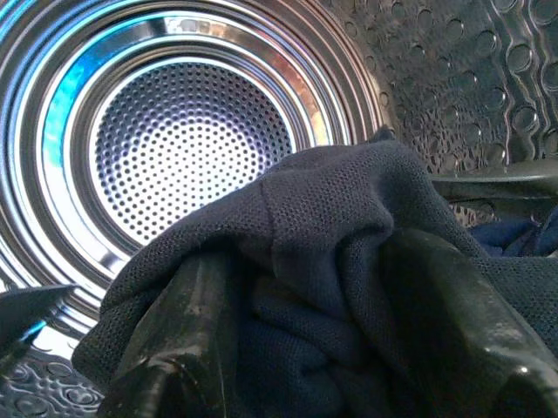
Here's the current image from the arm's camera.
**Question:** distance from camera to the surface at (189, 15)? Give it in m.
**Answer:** Approx. 0.497 metres

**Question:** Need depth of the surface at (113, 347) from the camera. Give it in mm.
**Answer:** Approx. 77 millimetres

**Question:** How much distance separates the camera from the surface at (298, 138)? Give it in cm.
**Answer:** Approx. 57.7 centimetres

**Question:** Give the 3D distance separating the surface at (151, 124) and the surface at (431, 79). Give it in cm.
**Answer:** Approx. 38.9 centimetres

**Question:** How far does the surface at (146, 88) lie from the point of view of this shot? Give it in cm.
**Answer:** Approx. 51.6 centimetres

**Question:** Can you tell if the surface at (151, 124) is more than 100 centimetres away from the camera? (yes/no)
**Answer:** No

